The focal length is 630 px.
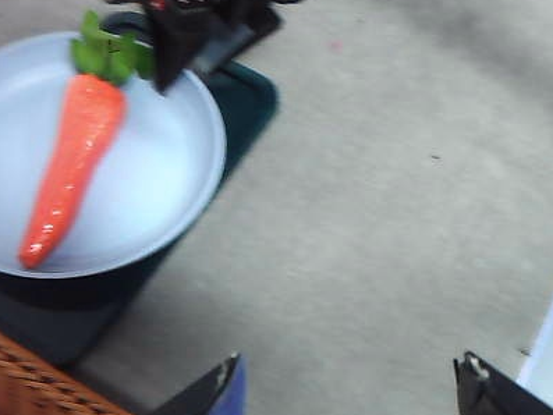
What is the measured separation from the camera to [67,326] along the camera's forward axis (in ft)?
1.37

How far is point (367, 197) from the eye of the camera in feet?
1.53

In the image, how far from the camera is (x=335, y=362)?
0.40 m

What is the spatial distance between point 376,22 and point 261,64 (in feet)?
0.36

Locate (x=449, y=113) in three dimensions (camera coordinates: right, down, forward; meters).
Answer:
(0.139, -0.077, 0.505)

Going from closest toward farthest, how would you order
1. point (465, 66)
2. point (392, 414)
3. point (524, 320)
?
point (392, 414) → point (524, 320) → point (465, 66)

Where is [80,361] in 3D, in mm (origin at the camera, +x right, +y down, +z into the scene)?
(-122, 97, 410)

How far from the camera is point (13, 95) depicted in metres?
0.51

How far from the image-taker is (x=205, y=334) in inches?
16.47

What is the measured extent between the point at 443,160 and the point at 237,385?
1.289 ft

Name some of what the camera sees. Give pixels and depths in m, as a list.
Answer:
- carrot [71, 169]: 0.449 m

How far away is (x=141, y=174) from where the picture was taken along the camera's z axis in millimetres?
476

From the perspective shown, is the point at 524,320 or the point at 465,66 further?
the point at 465,66

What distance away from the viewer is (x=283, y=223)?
456 millimetres

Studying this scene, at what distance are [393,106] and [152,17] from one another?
0.20m

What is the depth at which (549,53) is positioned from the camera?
0.54 m

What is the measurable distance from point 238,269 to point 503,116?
0.25 metres

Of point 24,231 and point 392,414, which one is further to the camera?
point 24,231
